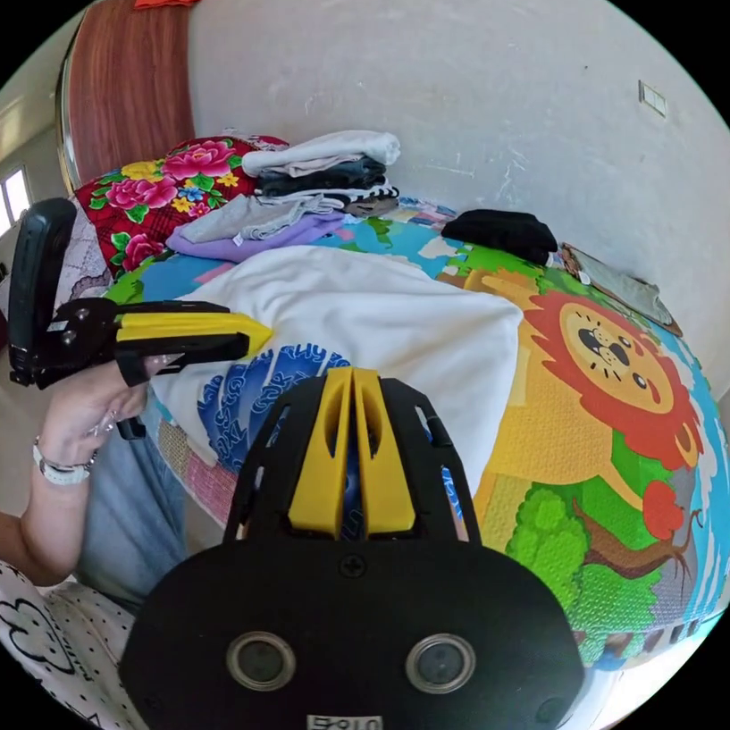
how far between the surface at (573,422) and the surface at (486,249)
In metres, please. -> 0.483
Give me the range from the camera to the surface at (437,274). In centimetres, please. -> 42.6
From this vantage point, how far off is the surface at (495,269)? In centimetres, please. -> 46.4
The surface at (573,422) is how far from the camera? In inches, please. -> 8.4
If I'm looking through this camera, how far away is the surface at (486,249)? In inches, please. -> 21.4
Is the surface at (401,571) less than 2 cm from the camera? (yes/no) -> No.
